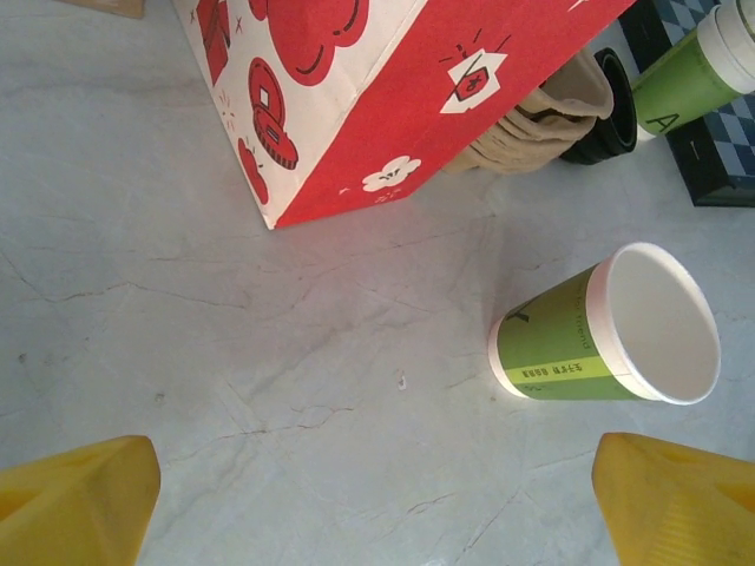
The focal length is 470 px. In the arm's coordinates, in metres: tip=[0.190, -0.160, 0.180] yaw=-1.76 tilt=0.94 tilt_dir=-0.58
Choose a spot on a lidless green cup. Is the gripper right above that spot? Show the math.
Lidless green cup: at (551, 348)
Where the gripper would land: (220, 469)
Offset right in the picture ≈ 0.162 m
Offset up in the picture ≈ 0.063 m
Picture right, in the arm's axes = (cos(yaw), sin(yaw)) = (cos(-1.76), sin(-1.76)) = (-0.188, -0.982)
Picture up, in the arm's axes = (-sin(yaw), cos(yaw)) = (0.982, -0.188)
Move = offset right · picture right + offset up · picture up = 0.162 · (-0.188, -0.982) + 0.063 · (0.982, -0.188) = (0.031, -0.171) m
Target = tip + move = (0.190, -0.160) + (0.031, -0.171) = (0.221, -0.331) m
Length of the move = √(0.031² + (-0.171)²) = 0.174 m
Lined up (within 0.02 m)? 0.174 ≥ 0.02, so no
